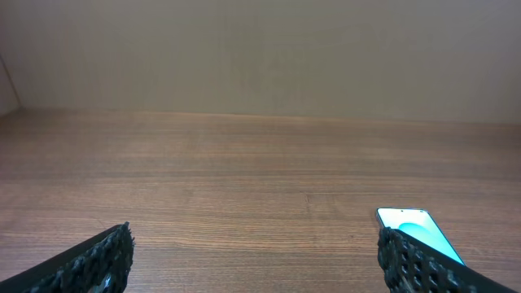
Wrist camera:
side offset the phone - Right 19.2 cm.
end effector to the phone axial - 19.2 cm.
